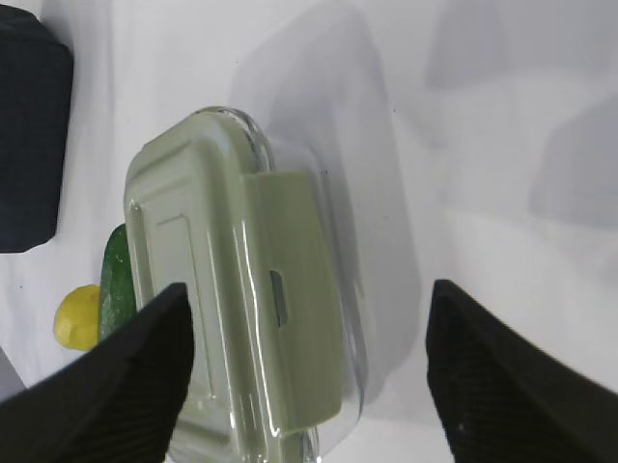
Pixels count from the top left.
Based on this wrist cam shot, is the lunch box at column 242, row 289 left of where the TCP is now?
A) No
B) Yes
B
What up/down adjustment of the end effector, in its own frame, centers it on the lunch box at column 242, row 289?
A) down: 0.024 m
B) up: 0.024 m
A
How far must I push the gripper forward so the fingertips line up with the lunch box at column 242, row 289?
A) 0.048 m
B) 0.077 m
A
